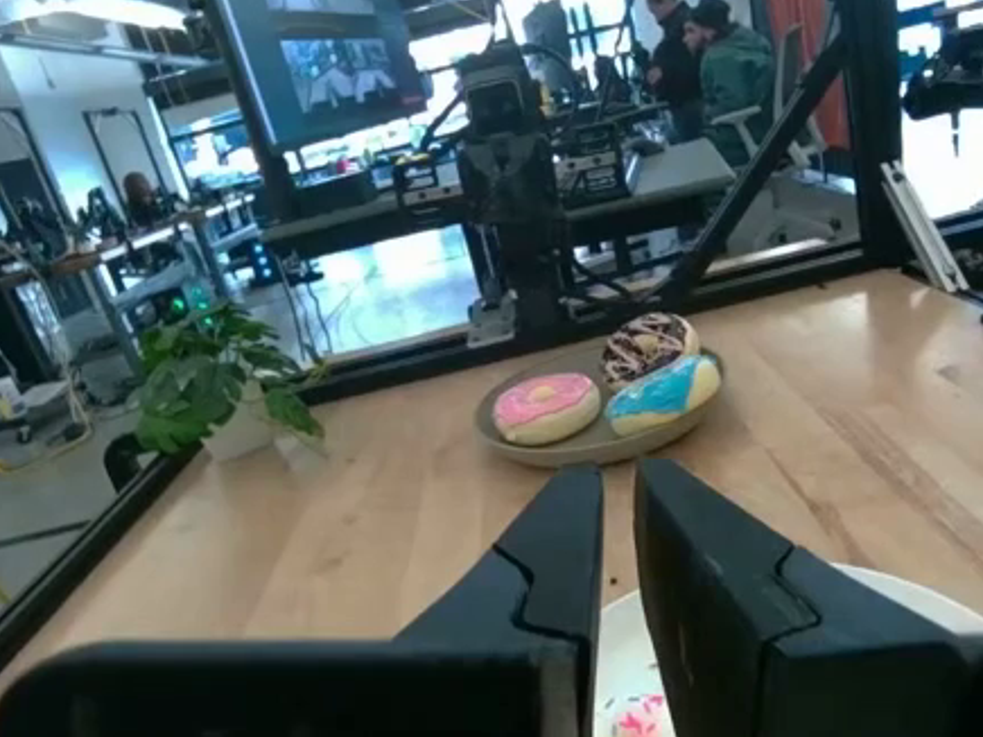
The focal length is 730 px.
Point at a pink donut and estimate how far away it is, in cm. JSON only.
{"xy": [547, 408], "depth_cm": 52.7}
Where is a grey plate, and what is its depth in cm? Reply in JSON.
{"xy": [593, 446], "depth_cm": 48.6}
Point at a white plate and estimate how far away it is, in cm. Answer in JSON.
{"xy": [629, 677], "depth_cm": 31.9}
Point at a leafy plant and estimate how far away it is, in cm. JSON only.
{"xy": [211, 351], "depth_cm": 64.3}
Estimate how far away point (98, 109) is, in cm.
418.6
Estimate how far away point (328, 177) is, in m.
1.15
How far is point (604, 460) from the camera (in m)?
0.49
